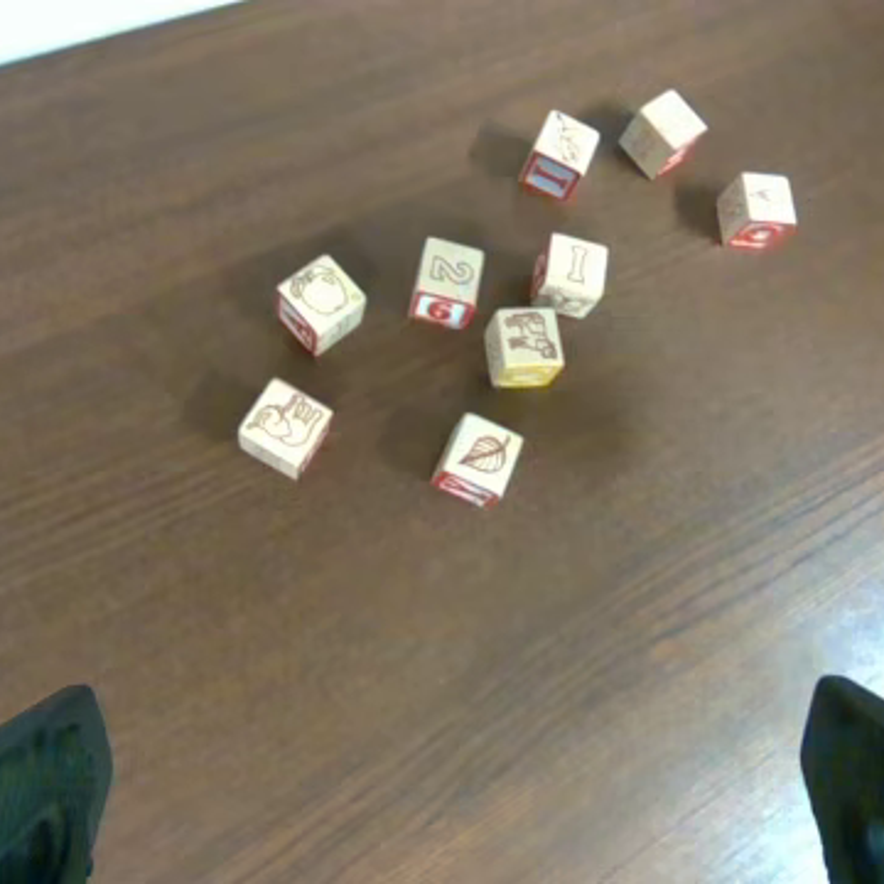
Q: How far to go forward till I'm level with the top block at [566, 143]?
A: 38.4 cm.
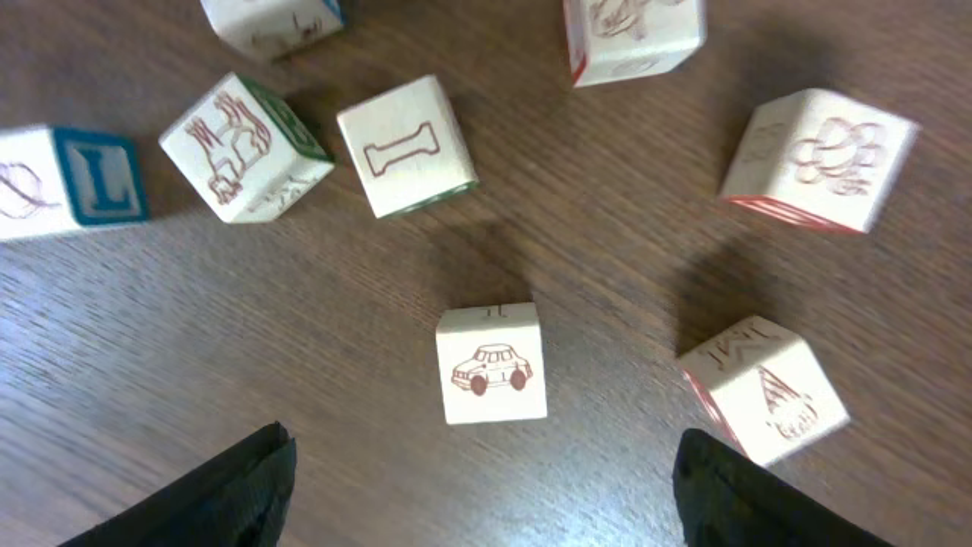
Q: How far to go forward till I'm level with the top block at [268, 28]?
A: 9.2 cm.
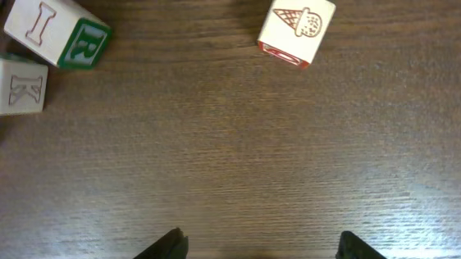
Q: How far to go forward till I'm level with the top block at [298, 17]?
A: 7.7 cm.
